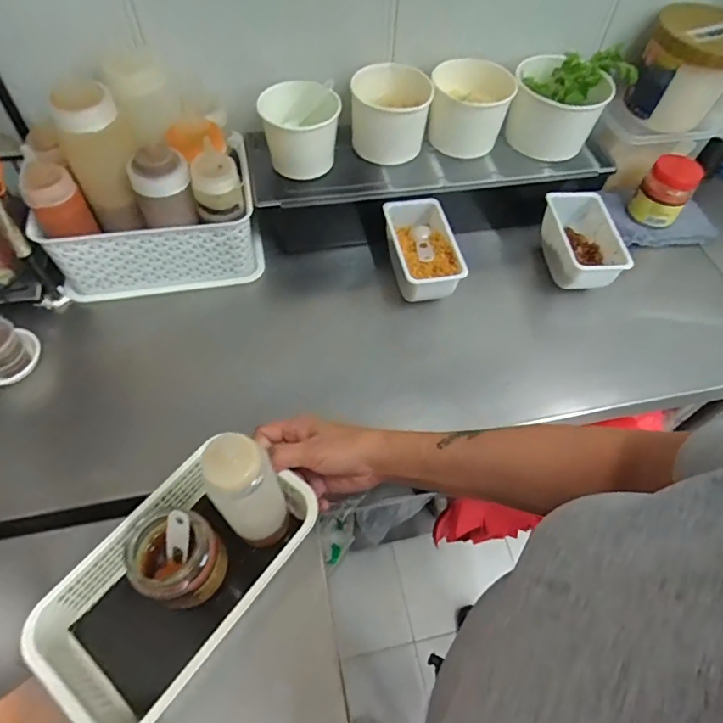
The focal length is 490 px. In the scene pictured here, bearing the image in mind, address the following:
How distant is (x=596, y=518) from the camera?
0.271 m

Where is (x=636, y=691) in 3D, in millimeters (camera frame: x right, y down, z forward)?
(109, 131, 196)

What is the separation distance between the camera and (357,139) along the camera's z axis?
624 mm

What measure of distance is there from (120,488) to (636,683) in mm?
573

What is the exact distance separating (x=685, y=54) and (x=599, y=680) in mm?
744

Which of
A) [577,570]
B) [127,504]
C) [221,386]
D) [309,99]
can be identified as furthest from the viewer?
[221,386]

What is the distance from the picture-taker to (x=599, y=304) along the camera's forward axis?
0.644 meters

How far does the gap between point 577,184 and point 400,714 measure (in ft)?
3.565

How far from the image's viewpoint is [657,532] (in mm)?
244

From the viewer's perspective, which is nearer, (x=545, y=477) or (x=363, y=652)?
(x=545, y=477)

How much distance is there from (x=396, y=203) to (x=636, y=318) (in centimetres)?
34.5

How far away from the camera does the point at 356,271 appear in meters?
0.694

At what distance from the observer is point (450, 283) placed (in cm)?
58.0

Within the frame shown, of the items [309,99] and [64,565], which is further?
[309,99]

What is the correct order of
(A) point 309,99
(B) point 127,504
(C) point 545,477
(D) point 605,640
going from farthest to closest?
(A) point 309,99, (B) point 127,504, (C) point 545,477, (D) point 605,640

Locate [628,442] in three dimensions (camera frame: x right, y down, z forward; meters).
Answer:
(0.203, 0.062, 0.375)

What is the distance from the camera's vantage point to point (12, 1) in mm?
495

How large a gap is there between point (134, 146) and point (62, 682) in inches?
19.70

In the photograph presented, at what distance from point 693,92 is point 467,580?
103.5cm

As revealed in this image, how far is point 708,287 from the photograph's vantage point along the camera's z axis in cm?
68.0

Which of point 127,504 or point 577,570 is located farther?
point 127,504

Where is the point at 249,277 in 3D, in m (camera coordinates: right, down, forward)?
(-0.146, -0.109, 0.641)

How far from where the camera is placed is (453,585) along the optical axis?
1.169 m
